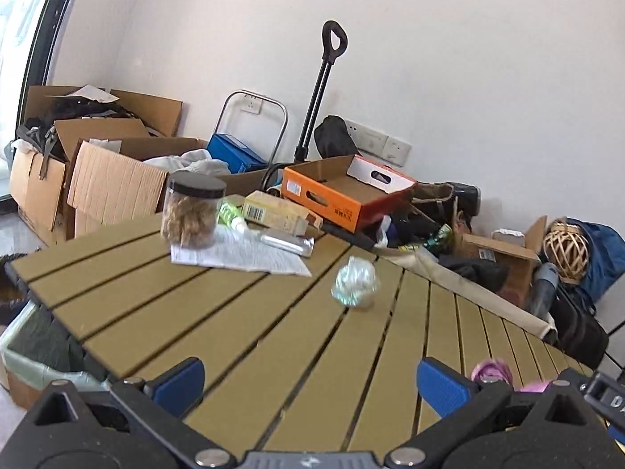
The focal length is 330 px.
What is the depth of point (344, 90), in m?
1.097
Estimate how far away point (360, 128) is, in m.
1.134
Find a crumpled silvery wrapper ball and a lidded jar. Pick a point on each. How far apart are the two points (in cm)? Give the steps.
Crumpled silvery wrapper ball: at (355, 282), depth ≈ 44.8 cm
Lidded jar: at (191, 212), depth ≈ 44.1 cm
Difference in the image plane ≈ 24.8 cm
Depth difference = 44.8 − 44.1 = 0.7 cm
Distance = √(difference in the image plane² + depth difference²) = √(24.8² + 0.7²) = 24.8 cm
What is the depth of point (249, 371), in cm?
29.8
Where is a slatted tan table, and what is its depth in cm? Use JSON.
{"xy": [233, 328], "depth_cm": 34.5}
